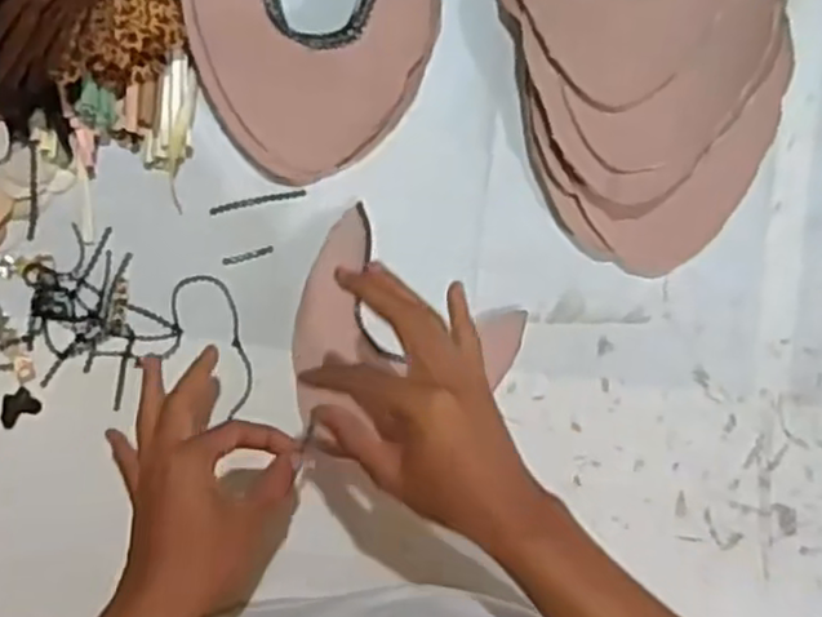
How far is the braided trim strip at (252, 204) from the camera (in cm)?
63.4
